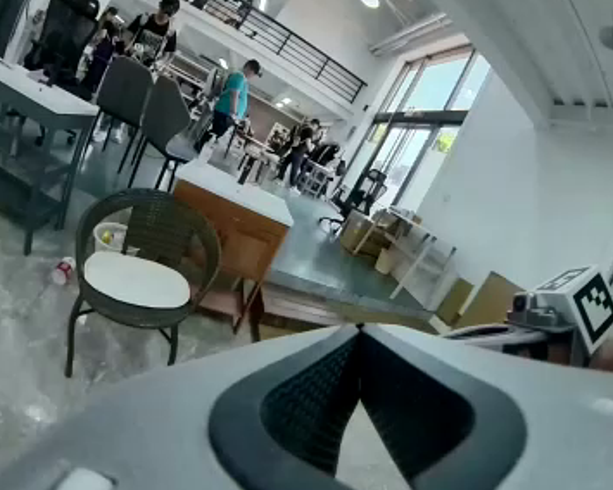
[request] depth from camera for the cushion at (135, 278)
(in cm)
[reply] 99.2 centimetres.
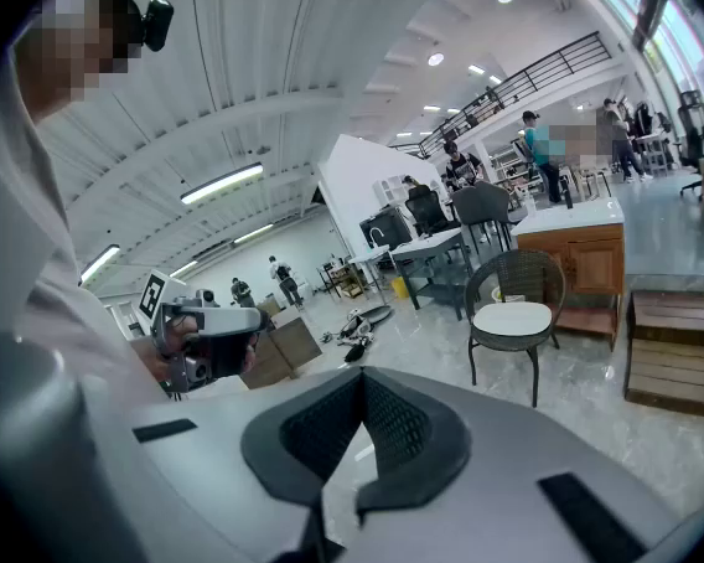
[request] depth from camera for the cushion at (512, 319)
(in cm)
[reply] 77.3 centimetres.
